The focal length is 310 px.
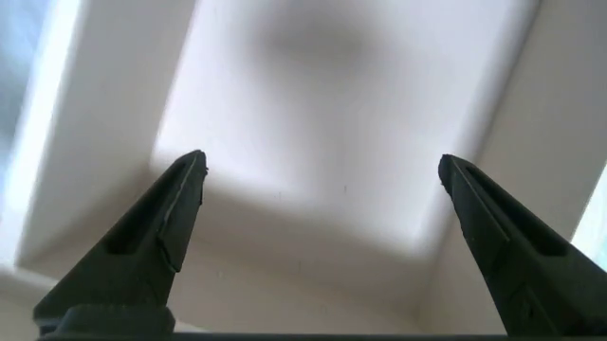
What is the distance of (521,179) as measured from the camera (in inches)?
9.25

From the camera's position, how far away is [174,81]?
0.32 metres

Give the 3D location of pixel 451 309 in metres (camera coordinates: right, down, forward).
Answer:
(0.135, 0.127, 0.277)

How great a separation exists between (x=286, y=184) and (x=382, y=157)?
107 mm

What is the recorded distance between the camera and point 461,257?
284 millimetres

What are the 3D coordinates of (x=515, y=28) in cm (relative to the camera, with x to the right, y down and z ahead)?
(19.9, -13.0, 28.6)

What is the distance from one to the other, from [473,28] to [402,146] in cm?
12.9

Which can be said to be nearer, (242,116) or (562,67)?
(562,67)

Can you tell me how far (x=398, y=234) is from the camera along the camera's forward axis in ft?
1.13

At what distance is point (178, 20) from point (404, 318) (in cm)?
38.2

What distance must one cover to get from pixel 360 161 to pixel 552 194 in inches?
6.68

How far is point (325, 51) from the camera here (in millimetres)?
313

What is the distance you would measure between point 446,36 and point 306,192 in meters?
0.21

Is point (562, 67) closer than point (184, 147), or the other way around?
point (562, 67)

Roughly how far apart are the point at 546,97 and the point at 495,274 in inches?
8.36

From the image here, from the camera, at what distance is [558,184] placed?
0.655 feet

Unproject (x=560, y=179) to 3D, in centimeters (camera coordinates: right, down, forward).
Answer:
(16.8, 0.7, 19.9)

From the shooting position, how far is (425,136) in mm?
324

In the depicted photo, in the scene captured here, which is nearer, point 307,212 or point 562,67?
point 562,67

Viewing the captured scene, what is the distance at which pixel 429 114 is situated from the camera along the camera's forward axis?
0.32 m

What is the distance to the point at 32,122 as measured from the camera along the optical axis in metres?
0.20
